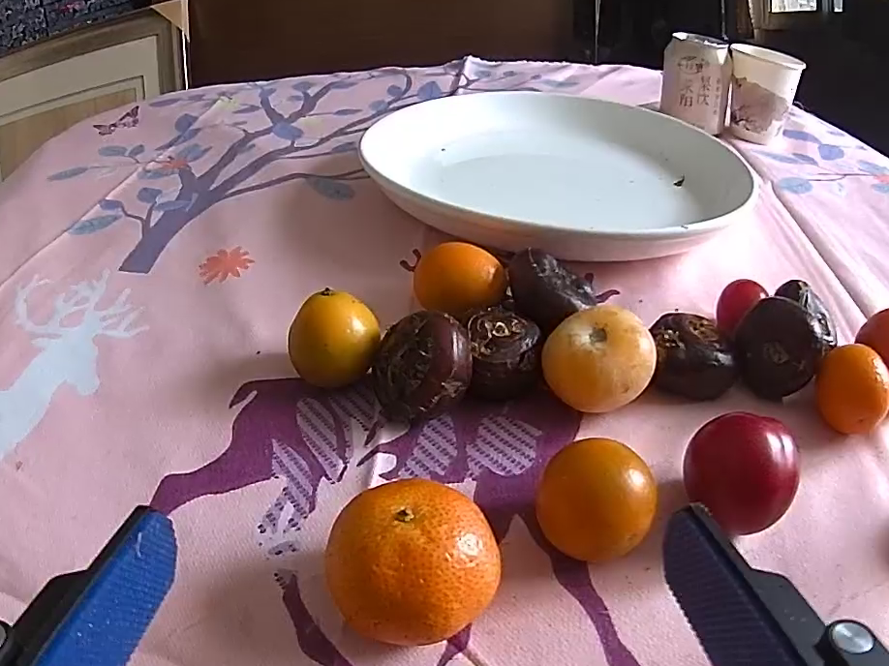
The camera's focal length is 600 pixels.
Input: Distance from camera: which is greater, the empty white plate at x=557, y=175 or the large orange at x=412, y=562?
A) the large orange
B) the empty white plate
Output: B)
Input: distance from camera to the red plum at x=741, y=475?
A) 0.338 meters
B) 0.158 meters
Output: B)
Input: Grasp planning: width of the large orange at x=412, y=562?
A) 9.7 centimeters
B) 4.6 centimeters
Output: B)
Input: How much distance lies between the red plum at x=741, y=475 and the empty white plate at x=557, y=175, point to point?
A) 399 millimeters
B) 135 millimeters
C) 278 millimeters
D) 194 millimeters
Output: C)
